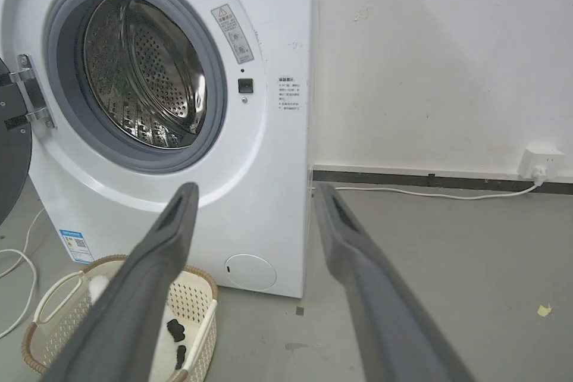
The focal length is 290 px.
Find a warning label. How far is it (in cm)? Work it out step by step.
Position in the image: (222, 12)
Edge pixels: (219, 7), (247, 61)
Size in the image = √((247 − 219)² + (61 − 7)²) = 61 px
True size ≈ 8.1 cm
Distance = focal length × true size ÷ size in the image = 290 × 8.1 ÷ 61 = 38.5 cm
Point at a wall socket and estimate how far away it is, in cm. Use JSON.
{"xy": [539, 157], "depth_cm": 84.3}
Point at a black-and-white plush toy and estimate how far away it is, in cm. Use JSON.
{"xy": [169, 356], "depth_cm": 49.5}
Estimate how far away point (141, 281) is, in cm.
7.4
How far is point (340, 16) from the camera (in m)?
0.81
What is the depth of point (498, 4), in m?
0.71
